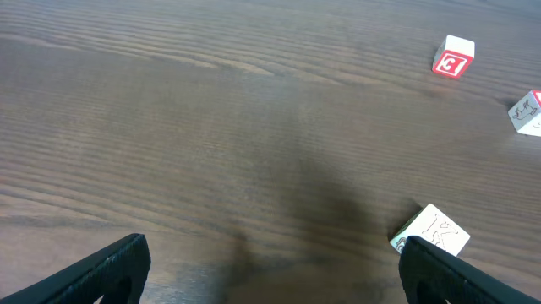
Relative to where the hand is now, is the cube at (525, 116) left or right?
right
Relative to where the hand is now, is the block at (453, 58) left or right?
right
Wrist camera view: which way, up or down, to aim the gripper at the block at (453, 58)?
up
how far in front of the tool tip is the cube at (525, 116), along the approach
Round it.
approximately 18 centimetres
Camera distance of the block at (453, 58)? Round it.
approximately 29 centimetres
